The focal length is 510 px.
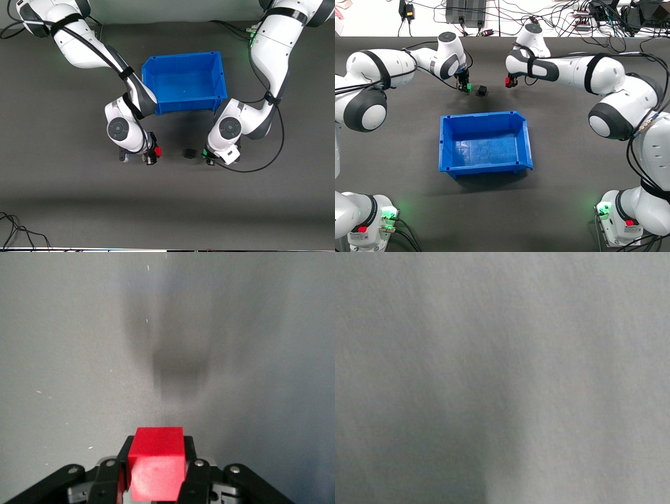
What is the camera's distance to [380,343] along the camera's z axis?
0.554 feet

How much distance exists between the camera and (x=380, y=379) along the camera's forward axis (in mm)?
170

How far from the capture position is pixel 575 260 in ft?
0.560

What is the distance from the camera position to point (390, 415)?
17.2 cm

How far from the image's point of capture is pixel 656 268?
0.173 m

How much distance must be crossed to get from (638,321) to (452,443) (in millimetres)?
75

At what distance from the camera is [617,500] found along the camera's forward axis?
0.594 ft

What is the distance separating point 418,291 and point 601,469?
8.8 centimetres

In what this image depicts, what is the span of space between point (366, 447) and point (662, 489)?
0.107 meters

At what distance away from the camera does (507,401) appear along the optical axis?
174 millimetres

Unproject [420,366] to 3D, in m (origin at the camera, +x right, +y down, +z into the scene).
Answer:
(-0.028, -0.004, 0.171)

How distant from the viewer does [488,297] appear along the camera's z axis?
0.170 m

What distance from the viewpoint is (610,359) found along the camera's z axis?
0.575 feet

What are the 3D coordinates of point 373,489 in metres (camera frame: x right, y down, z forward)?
(-0.046, 0.039, 0.174)

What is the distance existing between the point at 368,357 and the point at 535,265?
0.205 ft

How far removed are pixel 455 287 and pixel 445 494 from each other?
0.071 m

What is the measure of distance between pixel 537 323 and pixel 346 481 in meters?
0.086

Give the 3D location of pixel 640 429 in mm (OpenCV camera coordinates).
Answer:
(48, 18, 179)
